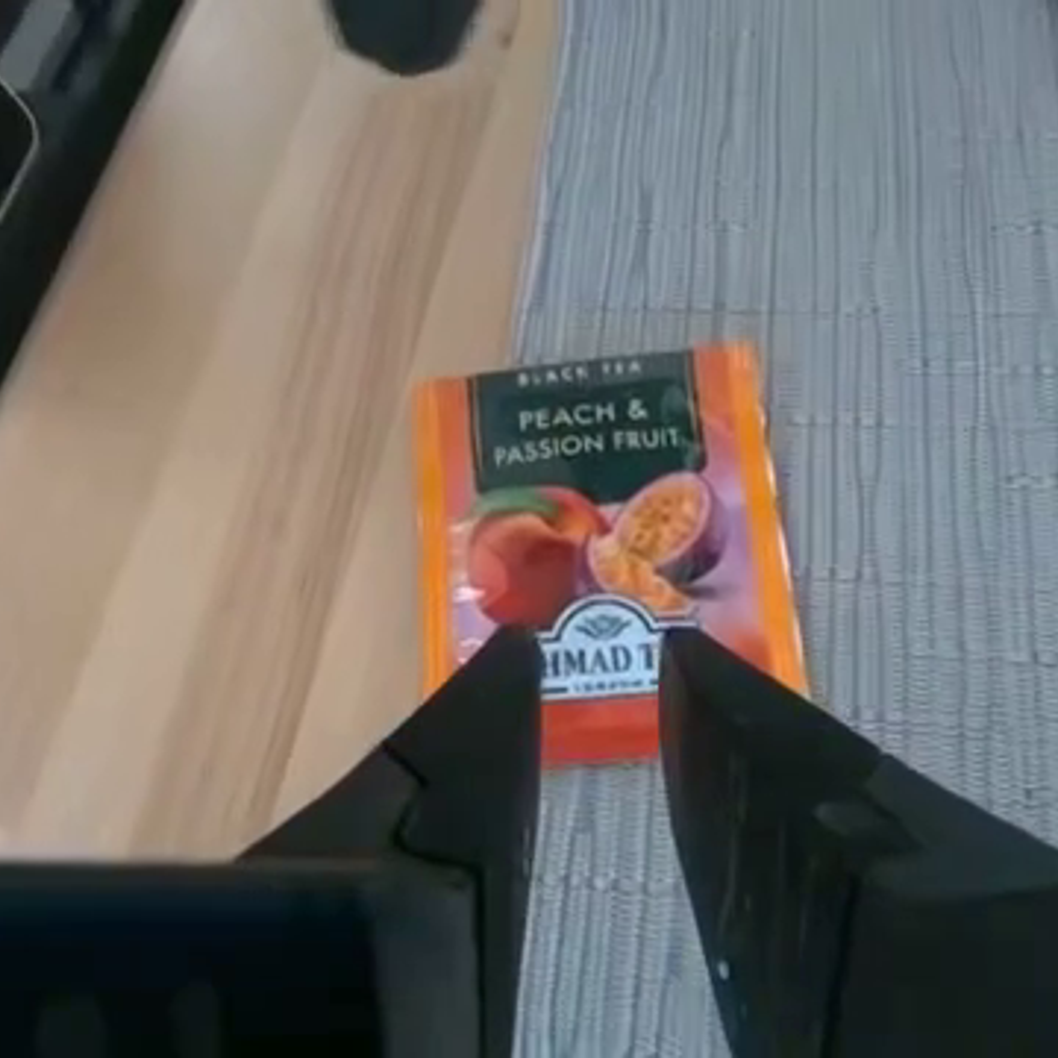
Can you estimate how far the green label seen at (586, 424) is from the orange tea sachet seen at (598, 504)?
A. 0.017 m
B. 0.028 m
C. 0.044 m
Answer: A
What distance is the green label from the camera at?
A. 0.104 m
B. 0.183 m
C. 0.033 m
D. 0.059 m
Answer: B
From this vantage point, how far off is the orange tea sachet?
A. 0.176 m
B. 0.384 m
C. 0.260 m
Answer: A
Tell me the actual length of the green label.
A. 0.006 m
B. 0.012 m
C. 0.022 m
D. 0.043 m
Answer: D
